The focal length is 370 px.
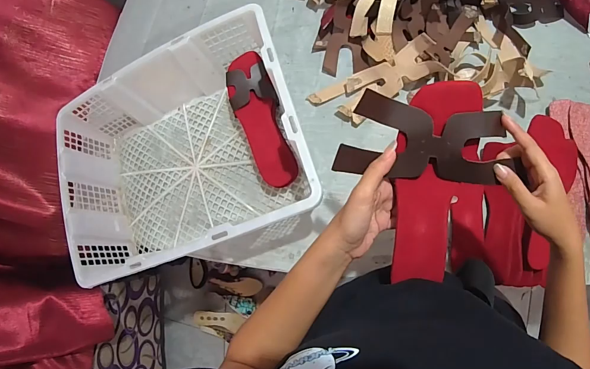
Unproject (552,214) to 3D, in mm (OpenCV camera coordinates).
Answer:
(244, 34, 290)

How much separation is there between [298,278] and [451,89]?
0.237 metres

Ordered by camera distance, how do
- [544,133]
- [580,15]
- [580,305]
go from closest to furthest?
[580,305]
[544,133]
[580,15]

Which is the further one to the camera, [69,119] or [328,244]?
[69,119]

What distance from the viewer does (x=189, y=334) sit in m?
1.409

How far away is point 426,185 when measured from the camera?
13.67 inches

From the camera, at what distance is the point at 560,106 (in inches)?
21.18

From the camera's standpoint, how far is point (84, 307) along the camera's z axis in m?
0.861

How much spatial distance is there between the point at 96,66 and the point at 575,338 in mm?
1096

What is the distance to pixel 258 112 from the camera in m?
0.631

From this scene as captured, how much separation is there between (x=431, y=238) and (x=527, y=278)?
0.299m

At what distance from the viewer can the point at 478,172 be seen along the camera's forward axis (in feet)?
1.077

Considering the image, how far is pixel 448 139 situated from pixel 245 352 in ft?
0.999

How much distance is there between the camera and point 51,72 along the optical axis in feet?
2.470

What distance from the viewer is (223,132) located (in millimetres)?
711

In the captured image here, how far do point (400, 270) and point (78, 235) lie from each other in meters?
0.566

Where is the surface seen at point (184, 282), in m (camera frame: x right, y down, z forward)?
(-0.479, 0.412, 1.476)

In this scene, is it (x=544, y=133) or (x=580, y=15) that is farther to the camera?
(x=580, y=15)

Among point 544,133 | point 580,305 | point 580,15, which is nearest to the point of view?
point 580,305

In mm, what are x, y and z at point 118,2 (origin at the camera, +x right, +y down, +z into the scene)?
(-513, -476, 841)

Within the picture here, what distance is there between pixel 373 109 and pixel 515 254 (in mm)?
364

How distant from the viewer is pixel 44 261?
0.976m

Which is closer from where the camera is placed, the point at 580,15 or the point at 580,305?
the point at 580,305
